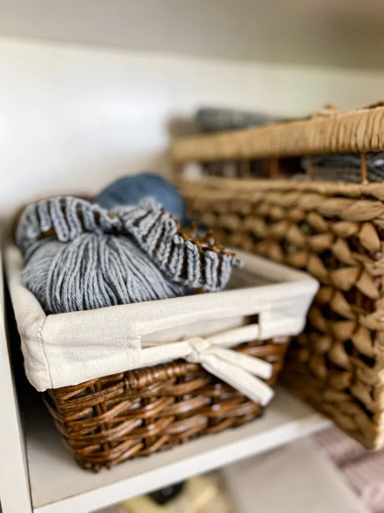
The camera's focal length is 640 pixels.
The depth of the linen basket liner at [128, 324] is 50.4 centimetres.
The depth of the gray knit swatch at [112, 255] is 55.0 centimetres.
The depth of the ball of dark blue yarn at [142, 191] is 66.5 centimetres.
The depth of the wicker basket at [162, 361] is 54.7 centimetres.
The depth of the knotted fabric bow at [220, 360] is 56.5 centimetres.
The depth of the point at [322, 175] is 62.9 centimetres.
